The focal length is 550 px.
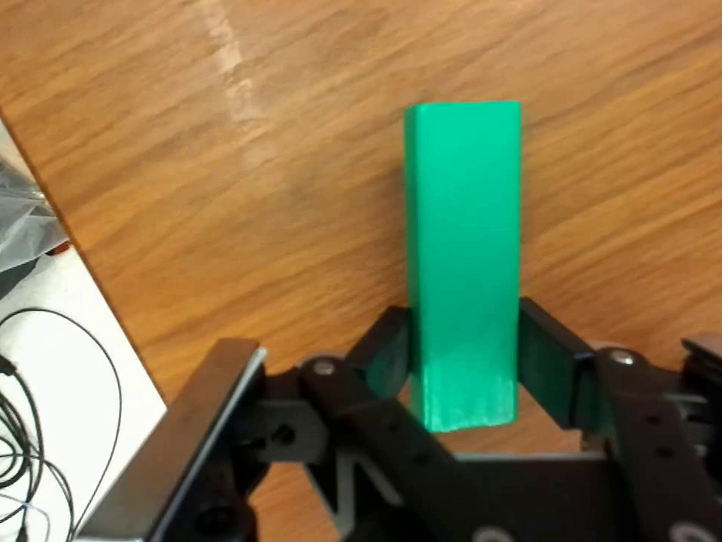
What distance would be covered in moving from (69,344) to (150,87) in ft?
3.14

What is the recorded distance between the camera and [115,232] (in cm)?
20.0

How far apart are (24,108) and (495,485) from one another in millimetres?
198

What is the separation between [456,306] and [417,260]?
0.02 m

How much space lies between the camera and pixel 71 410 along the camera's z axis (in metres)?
1.02

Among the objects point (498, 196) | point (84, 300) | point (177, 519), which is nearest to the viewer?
point (177, 519)

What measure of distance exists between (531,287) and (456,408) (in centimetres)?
6.1

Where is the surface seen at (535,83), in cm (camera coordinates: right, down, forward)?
(6.1, -6.5, 19.1)

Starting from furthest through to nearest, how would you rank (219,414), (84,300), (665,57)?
(84,300) → (665,57) → (219,414)

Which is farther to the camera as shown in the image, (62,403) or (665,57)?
(62,403)

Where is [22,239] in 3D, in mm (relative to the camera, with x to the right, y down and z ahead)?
(-572, -54, 944)

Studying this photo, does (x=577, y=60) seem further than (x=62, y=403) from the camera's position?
No

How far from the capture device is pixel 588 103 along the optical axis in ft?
0.63

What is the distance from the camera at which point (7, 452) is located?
3.710 ft

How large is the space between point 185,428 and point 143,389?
1006mm

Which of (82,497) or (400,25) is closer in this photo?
(400,25)

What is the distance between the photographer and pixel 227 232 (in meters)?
0.20

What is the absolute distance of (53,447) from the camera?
1038 millimetres

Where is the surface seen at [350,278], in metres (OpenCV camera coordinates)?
(-0.004, 0.003, 0.200)

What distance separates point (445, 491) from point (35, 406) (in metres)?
1.17

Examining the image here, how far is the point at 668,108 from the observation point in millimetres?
190

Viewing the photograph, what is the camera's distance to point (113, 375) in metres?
1.01

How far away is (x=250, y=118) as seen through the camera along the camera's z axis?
0.640 ft
